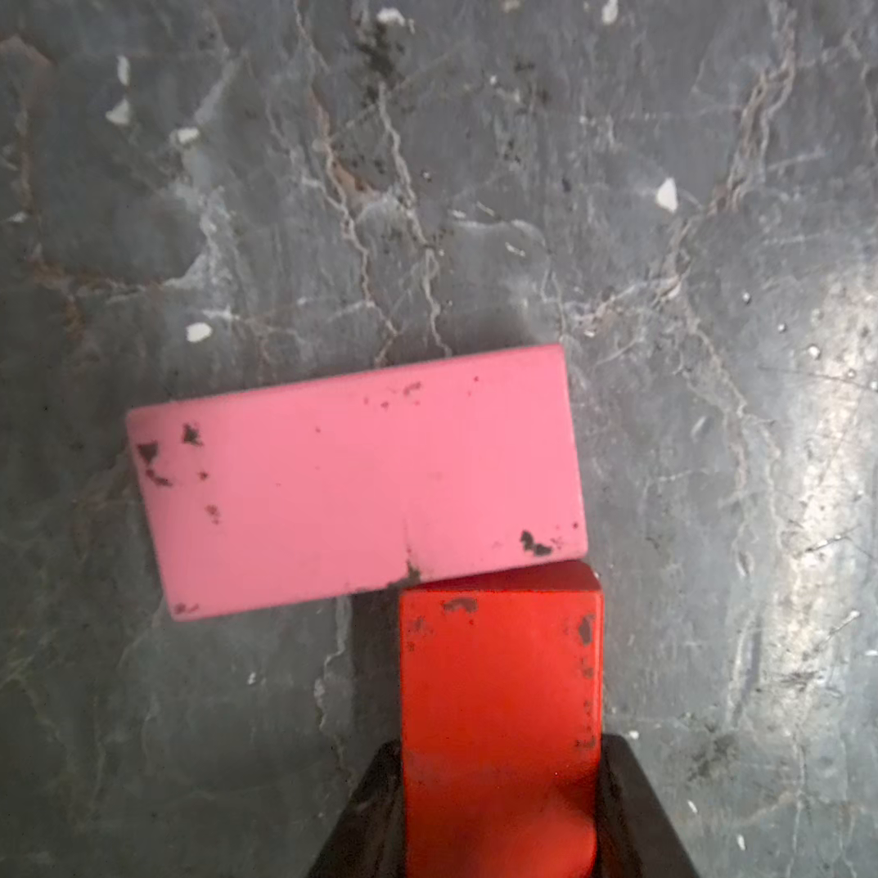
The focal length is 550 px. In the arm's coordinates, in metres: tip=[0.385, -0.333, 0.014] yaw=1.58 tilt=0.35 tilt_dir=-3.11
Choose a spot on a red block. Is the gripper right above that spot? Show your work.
Red block: pixel (497, 680)
Where the gripper would land: (504, 780)
Gap right in the image ≈ -0.001 m
Gap up in the image ≈ 0.027 m
Image right, in the arm's axes = (cos(yaw), sin(yaw)) = (cos(1.58), sin(1.58)) = (-0.009, 1.000)
Image up, in the arm's axes = (-sin(yaw), cos(yaw)) = (-1.000, -0.009)
Move = gap right · image right + gap up · image up = -0.001 · (-0.009, 1.000) + 0.027 · (-1.000, -0.009) = (-0.027, -0.001) m
New position = tip + move = (0.385, -0.333) + (-0.027, -0.001) = (0.358, -0.334) m
Distance to move = √((-0.027)² + (-0.001)²) = 0.027 m
Lined up (within 0.02 m)? 0.027 ≥ 0.02, so no
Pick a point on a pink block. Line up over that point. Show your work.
Pink block: pixel (356, 481)
Where the gripper would land: (504, 780)
Gap right in the image ≈ -0.020 m
Gap up in the image ≈ 0.052 m
Image right, in the arm's axes = (cos(yaw), sin(yaw)) = (cos(1.58), sin(1.58)) = (-0.009, 1.000)
Image up, in the arm's axes = (-sin(yaw), cos(yaw)) = (-1.000, -0.009)
Move = gap right · image right + gap up · image up = -0.020 · (-0.009, 1.000) + 0.052 · (-1.000, -0.009) = (-0.052, -0.020) m
New position = tip + move = (0.385, -0.333) + (-0.052, -0.020) = (0.333, -0.353) m
Distance to move = √((-0.052)² + (-0.020)²) = 0.056 m
Lined up already (within 0.02 m)? 0.056 ≥ 0.02, so no
